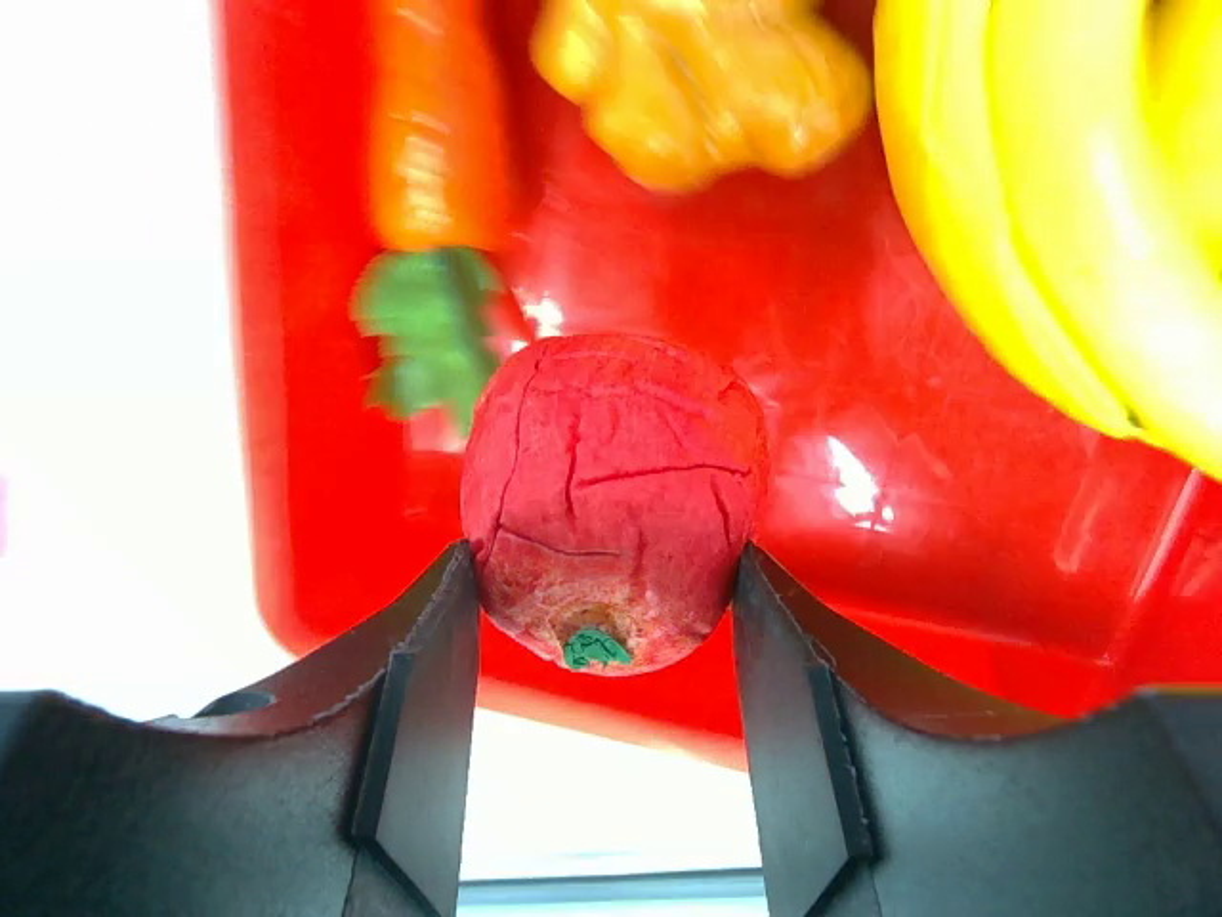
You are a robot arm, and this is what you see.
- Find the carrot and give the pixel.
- (x=442, y=155)
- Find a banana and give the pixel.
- (x=1051, y=213)
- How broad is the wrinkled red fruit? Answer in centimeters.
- Roughly 5.3 centimetres
